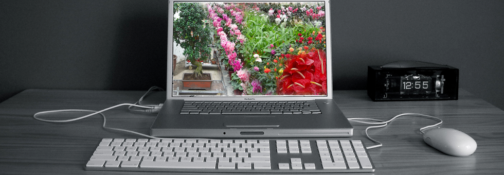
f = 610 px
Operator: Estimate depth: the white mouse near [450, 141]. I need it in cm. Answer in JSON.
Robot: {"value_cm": 98.8}
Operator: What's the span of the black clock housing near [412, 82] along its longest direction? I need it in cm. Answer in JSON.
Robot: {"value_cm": 19.3}
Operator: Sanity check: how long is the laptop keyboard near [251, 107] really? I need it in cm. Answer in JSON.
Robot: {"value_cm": 26.6}
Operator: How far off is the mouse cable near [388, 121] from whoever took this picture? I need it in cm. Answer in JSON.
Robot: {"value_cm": 115.7}
